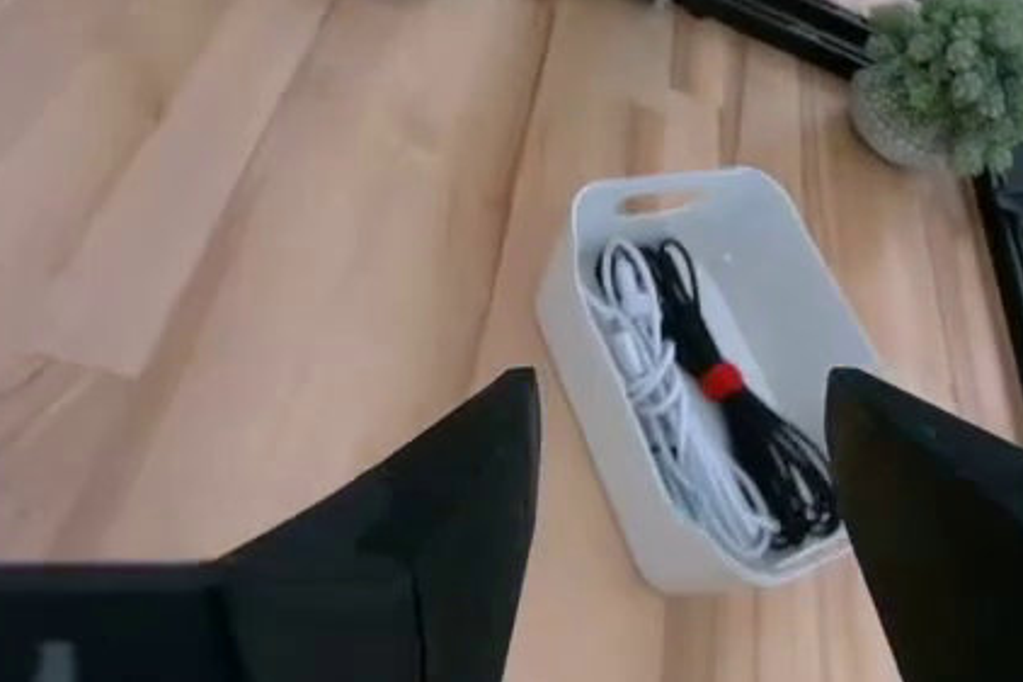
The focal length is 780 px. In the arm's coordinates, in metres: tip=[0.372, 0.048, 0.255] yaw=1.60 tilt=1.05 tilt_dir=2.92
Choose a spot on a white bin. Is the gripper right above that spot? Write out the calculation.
White bin: pixel (784, 326)
Where the gripper would land: (374, 679)
Gap right in the picture ≈ 0.188 m
Gap up in the picture ≈ 0.186 m
Picture right, in the arm's axes = (cos(yaw), sin(yaw)) = (cos(1.60), sin(1.60)) = (-0.029, 1.000)
Picture up, in the arm's axes = (-sin(yaw), cos(yaw)) = (-1.000, -0.029)
Move = gap right × picture right + gap up × picture up = 0.188 × (-0.029, 1.000) + 0.186 × (-1.000, -0.029) = (-0.191, 0.183) m
Goal = tip + move = (0.372, 0.048) + (-0.191, 0.183) = (0.181, 0.231) m
Distance to move = √((-0.191)² + 0.183²) = 0.265 m
Lined up (within 0.02 m)? 0.265 ≥ 0.02, so no
